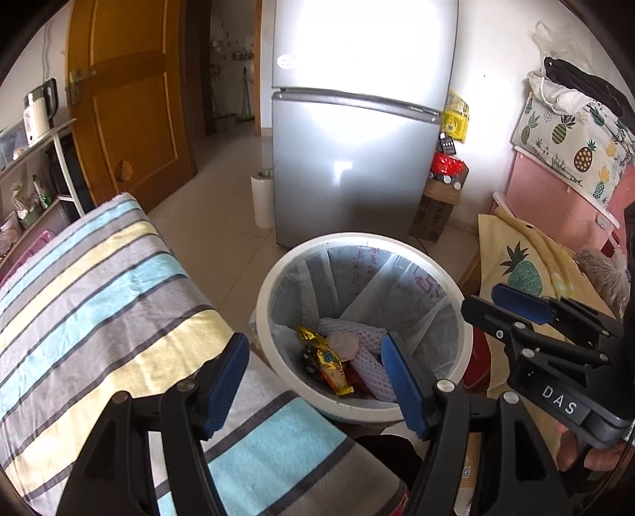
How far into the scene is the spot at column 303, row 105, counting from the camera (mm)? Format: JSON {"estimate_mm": 550}
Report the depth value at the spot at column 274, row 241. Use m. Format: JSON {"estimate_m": 1.034}
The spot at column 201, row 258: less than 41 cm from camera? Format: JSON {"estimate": false}
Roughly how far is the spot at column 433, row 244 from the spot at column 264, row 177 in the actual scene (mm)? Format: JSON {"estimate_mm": 835}
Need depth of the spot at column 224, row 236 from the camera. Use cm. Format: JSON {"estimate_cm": 104.5}
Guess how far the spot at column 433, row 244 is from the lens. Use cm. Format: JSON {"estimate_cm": 107.1}
